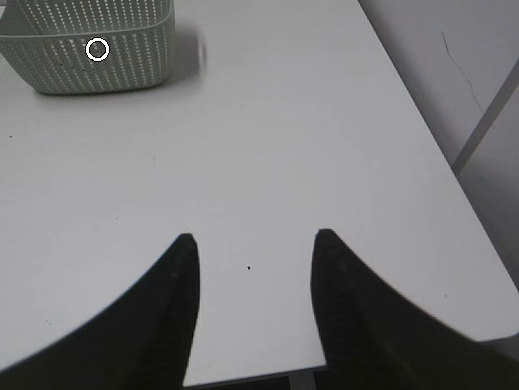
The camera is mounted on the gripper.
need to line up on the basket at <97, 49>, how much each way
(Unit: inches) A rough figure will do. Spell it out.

seven inches to the left, then one inch up

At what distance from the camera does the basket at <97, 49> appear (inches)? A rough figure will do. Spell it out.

eighteen inches

